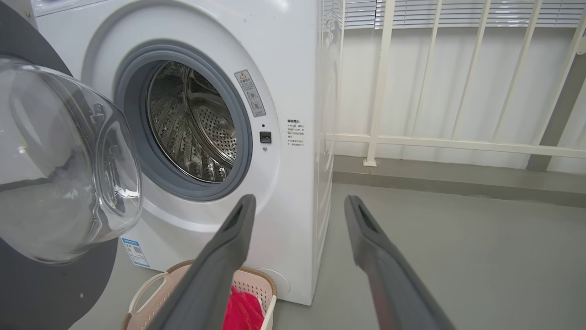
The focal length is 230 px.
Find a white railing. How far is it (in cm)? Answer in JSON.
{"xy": [373, 139], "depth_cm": 127.3}
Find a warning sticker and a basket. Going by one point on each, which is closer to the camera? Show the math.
Warning sticker: at (243, 76), depth ≈ 39.0 cm
Basket: at (253, 282), depth ≈ 55.9 cm
Compare the depths: 39.0 < 55.9
Closer to the camera: warning sticker
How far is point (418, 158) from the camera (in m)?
1.394
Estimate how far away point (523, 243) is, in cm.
81.3
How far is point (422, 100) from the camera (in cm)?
119.9
